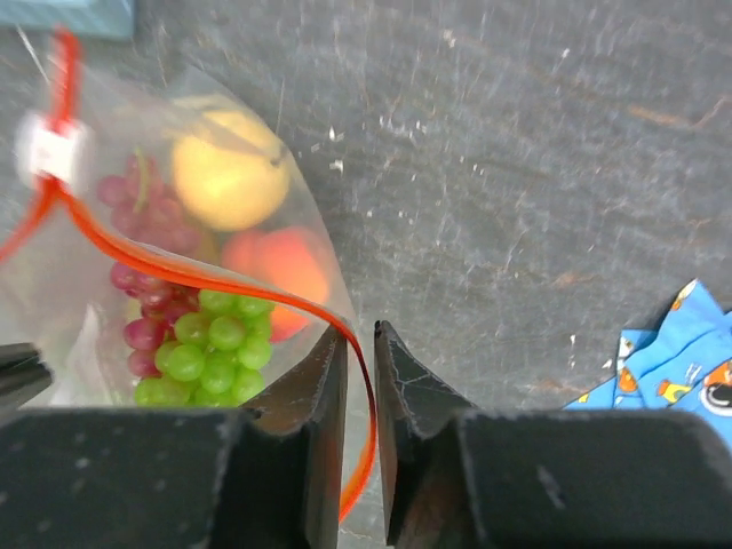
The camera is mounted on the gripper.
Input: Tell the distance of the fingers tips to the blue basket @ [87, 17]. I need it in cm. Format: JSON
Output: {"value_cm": 29.2}
